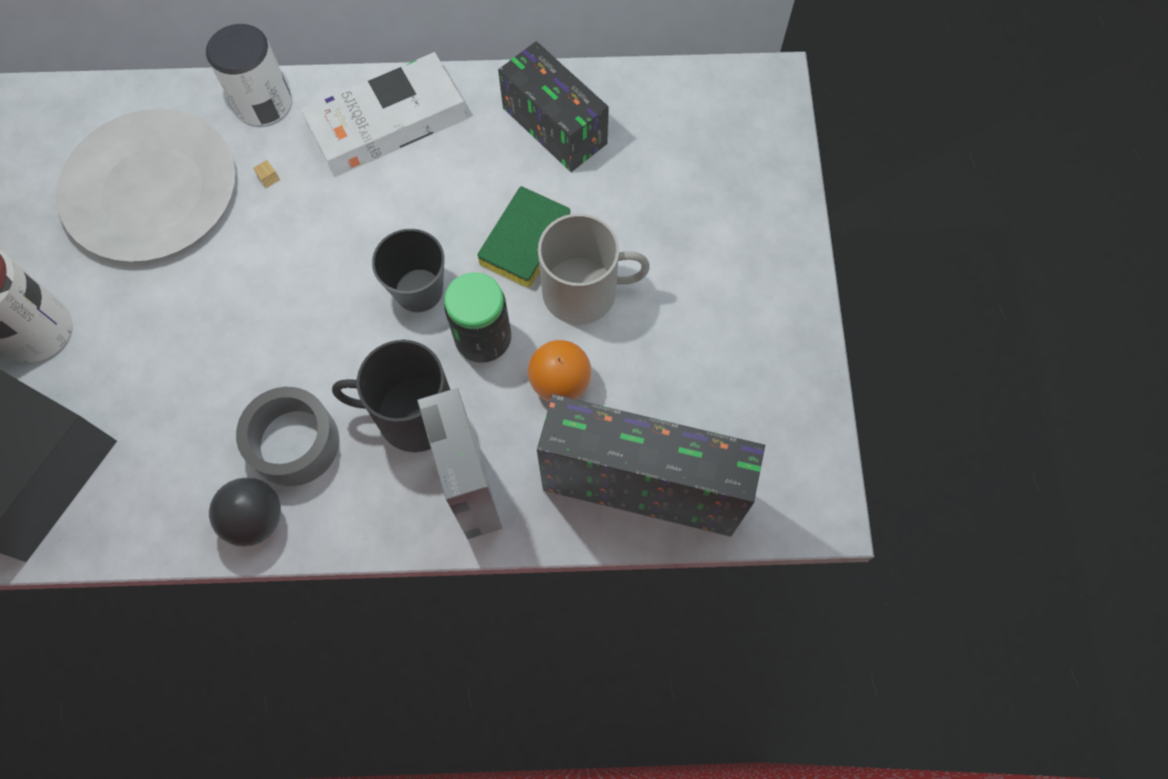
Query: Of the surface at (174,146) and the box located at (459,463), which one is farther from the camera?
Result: surface at (174,146)
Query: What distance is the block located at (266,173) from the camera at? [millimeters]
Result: 1212
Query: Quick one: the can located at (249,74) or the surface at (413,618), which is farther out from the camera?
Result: surface at (413,618)
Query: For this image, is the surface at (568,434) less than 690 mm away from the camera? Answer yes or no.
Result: No.
